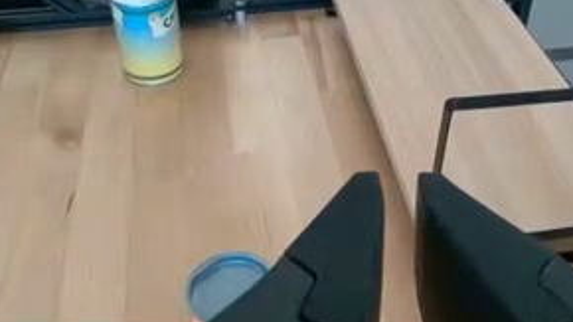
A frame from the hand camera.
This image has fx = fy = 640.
<question>I'm trying to figure out if the spot at pixel column 123, row 52 or the spot at pixel column 313, row 271 is closer to the camera. Which?</question>
<answer>the spot at pixel column 313, row 271</answer>
<question>How far apart, point to point, are the spot at pixel column 313, row 271 and the spot at pixel column 123, row 52? Round it.</question>
<answer>approximately 0.65 m</answer>
<question>please estimate depth for the spot at pixel column 413, row 194
Round it.</question>
<answer>approximately 0.51 m</answer>
<question>How far from the camera would you say the spot at pixel column 520, row 119 is? Round it.</question>
<answer>approximately 0.57 m</answer>
<question>Using depth, how far is the spot at pixel column 8, row 275 from the spot at pixel column 413, row 194? Round it.</question>
<answer>approximately 0.32 m</answer>
